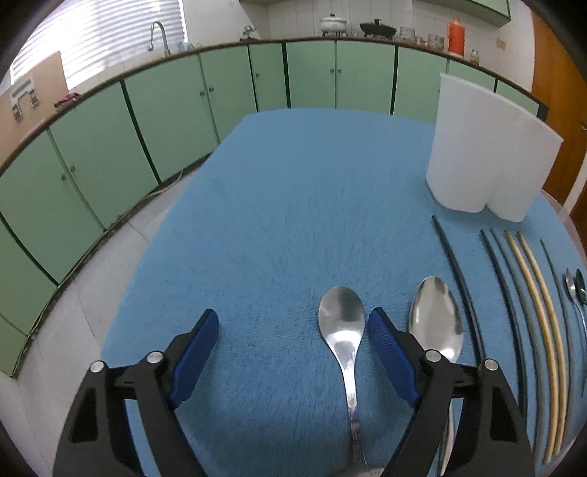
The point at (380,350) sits 94 millimeters from the camera.
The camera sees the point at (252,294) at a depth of 135 millimeters.
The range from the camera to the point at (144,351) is 110 millimeters.
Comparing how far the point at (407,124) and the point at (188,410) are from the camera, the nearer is the point at (188,410).
